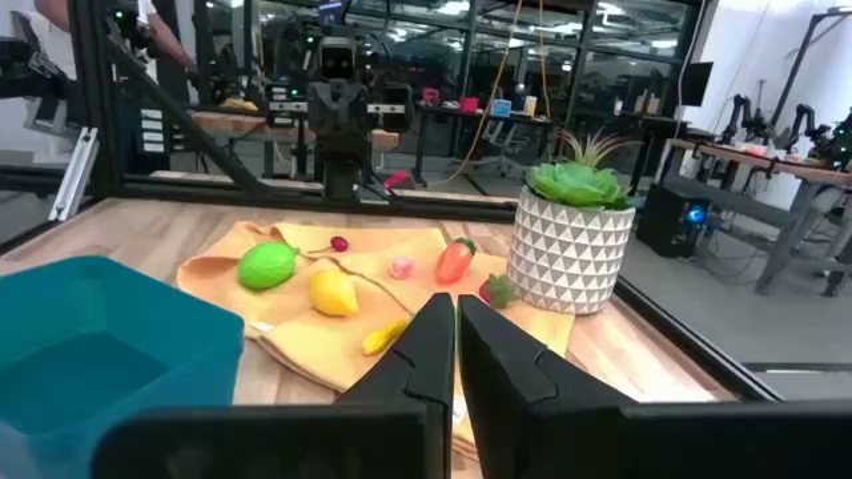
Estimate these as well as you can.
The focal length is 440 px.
In the camera view, does sliding the orange carrot at (x=457, y=257) away from the green textured ball at (x=268, y=264) mean moving it left or right? -> right
Which horizontal direction in the image must a gripper holding the green textured ball at (x=268, y=264) go to deliver it to the orange carrot at (x=457, y=257), right or left? -> right
